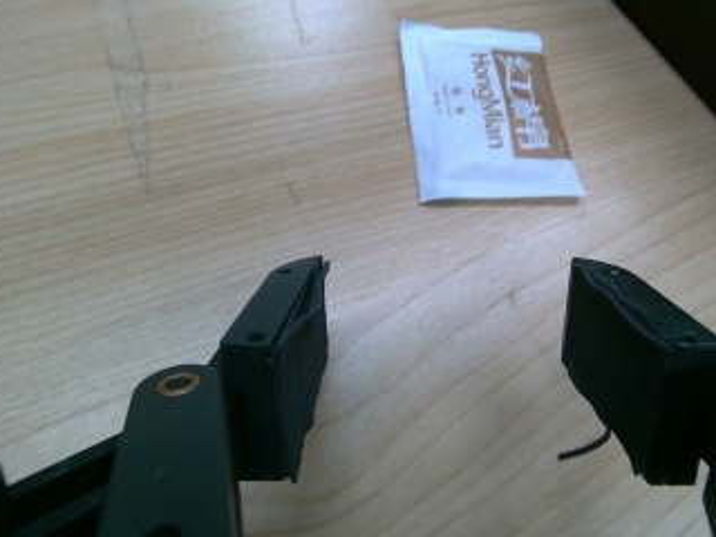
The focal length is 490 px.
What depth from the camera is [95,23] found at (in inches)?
6.28

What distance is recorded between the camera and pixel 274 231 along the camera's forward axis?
132 millimetres

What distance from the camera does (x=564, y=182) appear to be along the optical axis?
14.1cm

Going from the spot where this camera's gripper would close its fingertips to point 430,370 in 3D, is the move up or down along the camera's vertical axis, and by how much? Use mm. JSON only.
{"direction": "down", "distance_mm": 17}

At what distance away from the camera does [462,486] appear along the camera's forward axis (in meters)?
0.11

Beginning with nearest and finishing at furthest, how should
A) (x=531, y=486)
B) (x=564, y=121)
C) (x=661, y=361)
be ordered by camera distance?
(x=661, y=361) < (x=531, y=486) < (x=564, y=121)

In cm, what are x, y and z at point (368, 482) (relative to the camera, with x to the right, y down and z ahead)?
(0.2, 4.7, 10.8)

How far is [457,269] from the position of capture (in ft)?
0.42

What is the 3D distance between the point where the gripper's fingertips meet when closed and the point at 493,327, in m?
0.02

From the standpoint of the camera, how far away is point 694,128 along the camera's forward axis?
15.5 cm

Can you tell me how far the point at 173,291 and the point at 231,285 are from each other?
0.55 inches

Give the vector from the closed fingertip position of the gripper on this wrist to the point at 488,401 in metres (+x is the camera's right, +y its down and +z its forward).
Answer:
(0.011, 0.025, 0.003)

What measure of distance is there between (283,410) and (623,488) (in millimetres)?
87

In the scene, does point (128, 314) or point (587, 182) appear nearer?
point (128, 314)

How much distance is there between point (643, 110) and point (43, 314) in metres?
0.19

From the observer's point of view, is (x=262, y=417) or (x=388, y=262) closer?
(x=262, y=417)

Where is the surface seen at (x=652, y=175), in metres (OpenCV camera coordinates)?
(0.093, -0.030, 0.146)

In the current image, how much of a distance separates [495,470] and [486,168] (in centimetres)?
8.3

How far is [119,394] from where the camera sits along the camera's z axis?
0.11 meters

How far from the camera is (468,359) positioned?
0.393ft

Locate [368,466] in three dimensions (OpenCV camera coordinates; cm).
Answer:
(0.2, 4.4, 10.9)

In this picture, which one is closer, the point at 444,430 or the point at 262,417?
the point at 262,417

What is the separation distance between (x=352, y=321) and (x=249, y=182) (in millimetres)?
49

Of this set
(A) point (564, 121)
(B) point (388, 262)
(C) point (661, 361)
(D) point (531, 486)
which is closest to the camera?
(C) point (661, 361)

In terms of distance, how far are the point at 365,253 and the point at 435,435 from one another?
0.161 feet

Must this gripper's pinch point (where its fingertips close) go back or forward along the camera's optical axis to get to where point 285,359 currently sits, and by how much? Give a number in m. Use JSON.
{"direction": "back", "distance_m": 0.039}

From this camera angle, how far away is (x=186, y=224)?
132mm
